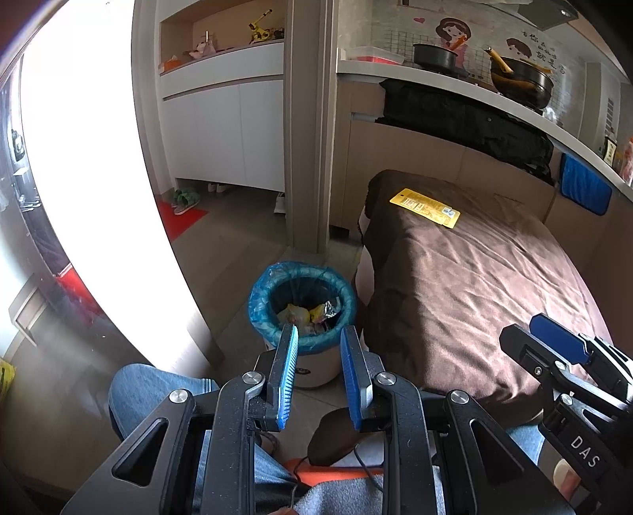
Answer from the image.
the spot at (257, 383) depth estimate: 7.4 cm
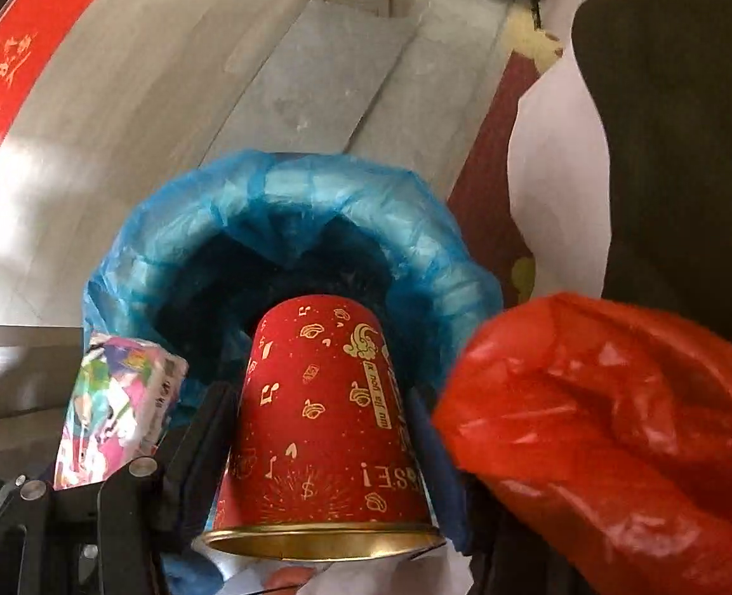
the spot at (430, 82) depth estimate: 49.6 cm
